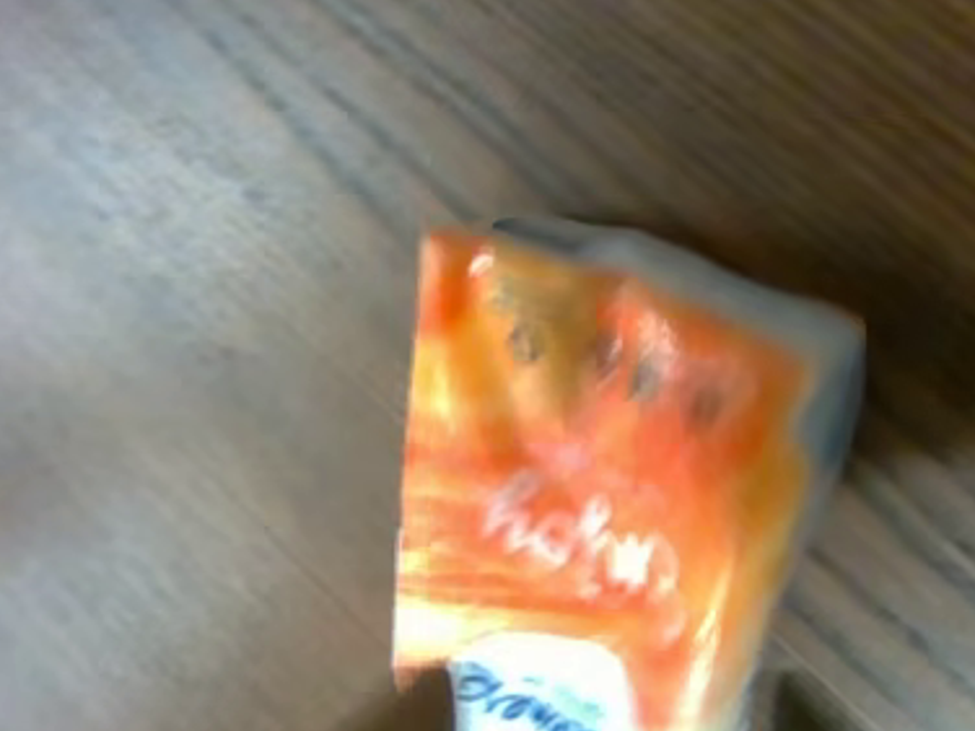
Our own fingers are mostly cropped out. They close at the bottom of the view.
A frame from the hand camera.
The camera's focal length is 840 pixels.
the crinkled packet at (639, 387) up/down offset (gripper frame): 3.6 cm up.
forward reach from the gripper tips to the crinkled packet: 1.1 cm.
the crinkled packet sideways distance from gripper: 0.5 cm to the right.
